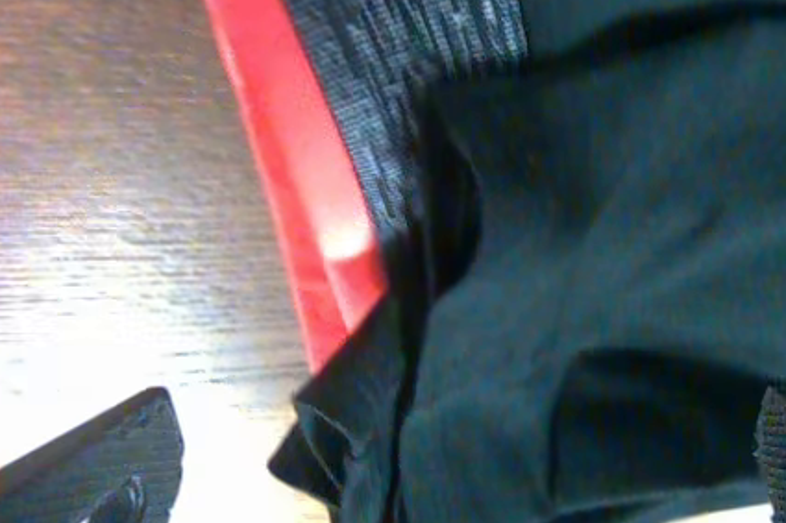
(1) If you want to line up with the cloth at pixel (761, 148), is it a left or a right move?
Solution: right
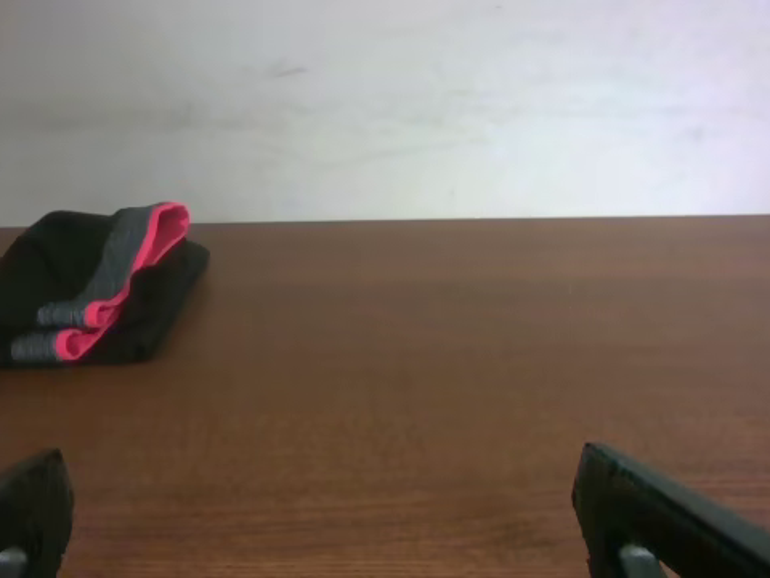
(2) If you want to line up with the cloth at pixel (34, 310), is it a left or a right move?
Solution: left
